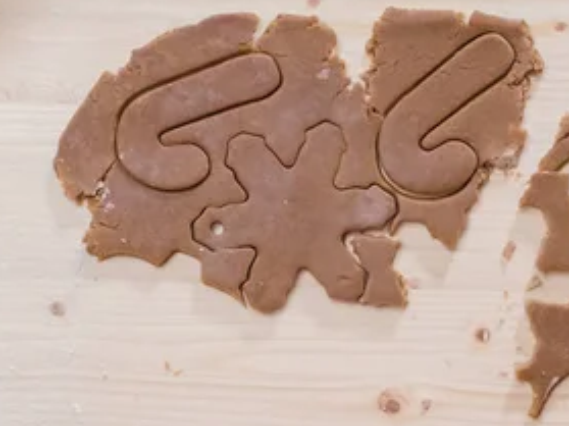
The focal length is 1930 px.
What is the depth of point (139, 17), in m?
1.072
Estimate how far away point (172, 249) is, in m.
1.057
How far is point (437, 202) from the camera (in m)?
1.056
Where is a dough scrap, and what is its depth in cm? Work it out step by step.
Position in the image: (280, 102)
Edges: (56, 172), (529, 86)
Span in the image = sqrt((529 - 56)^2 + (172 - 86)^2) = 481 px
Real span: about 26.5 cm
Distance from the camera = focal length * real span / span in the image = 1930 * 26.5 / 481 = 106.3 cm
